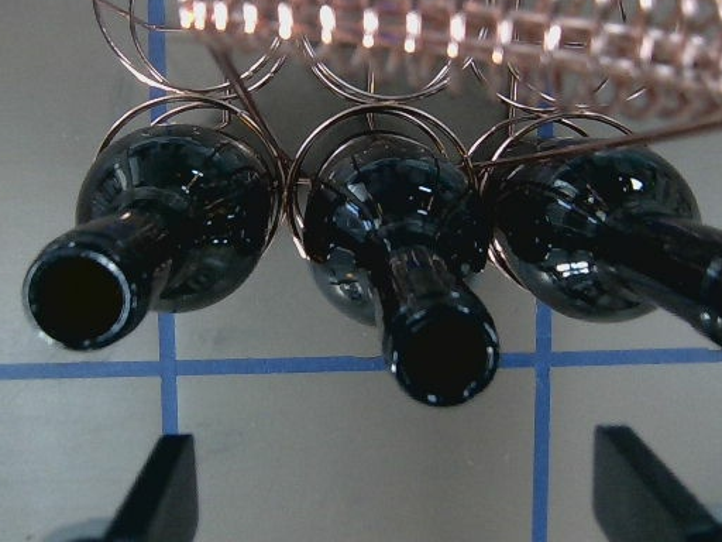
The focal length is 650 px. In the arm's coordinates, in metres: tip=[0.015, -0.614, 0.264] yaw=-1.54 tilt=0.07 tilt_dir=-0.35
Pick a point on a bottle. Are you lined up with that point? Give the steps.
Bottle: pixel (176, 199)
Where the gripper would land: (352, 285)
Gap right in the picture ≈ -0.062 m
Gap up in the picture ≈ 0.060 m
Picture right, in the arm's axes = (cos(yaw), sin(yaw)) = (cos(-1.54), sin(-1.54)) = (0.031, -1.000)
Picture up, in the arm's axes = (-sin(yaw), cos(yaw)) = (1.000, 0.031)
Move = gap right × picture right + gap up × picture up = -0.062 × (0.031, -1.000) + 0.060 × (1.000, 0.031) = (0.058, 0.064) m
New position = tip + move = (0.015, -0.614) + (0.058, 0.064) = (0.073, -0.550) m
Distance to move = √(0.058² + 0.064²) = 0.086 m
Lined up (within 0.02 m)? 0.086 ≥ 0.02, so no
